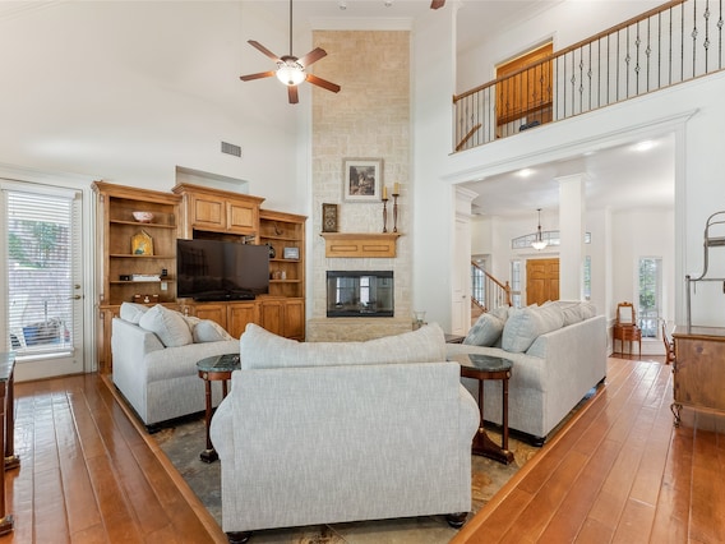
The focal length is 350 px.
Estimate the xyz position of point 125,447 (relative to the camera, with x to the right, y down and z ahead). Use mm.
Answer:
(-1622, 1204, 2452)

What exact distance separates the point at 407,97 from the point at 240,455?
6.73m

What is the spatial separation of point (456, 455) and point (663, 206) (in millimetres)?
8799

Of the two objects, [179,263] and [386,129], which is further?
[386,129]

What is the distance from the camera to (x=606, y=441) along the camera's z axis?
8.38 ft

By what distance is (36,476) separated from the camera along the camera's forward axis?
2112 mm

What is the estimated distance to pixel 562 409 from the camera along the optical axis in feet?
9.13

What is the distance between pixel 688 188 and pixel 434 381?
3812 millimetres

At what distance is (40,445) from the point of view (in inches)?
98.7

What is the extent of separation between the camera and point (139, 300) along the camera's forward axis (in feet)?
15.8

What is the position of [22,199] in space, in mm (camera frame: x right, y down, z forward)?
(-3891, -825, 4107)

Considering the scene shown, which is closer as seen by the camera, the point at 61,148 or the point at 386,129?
the point at 61,148

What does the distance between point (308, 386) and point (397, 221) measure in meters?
5.37

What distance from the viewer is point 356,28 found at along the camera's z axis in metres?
6.75

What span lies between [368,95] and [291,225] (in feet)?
9.44

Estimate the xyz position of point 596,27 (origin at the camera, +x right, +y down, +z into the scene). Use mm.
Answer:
(3760, -3920, 5649)

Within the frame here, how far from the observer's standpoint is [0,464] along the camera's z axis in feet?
5.30

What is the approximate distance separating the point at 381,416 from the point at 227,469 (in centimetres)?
68

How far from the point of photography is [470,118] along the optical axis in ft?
22.5

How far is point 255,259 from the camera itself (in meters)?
5.80

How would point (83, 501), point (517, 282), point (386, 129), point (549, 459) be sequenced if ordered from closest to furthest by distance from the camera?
1. point (83, 501)
2. point (549, 459)
3. point (386, 129)
4. point (517, 282)

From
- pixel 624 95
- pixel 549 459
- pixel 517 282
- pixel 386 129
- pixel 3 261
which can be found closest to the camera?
pixel 549 459

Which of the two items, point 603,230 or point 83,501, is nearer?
point 83,501
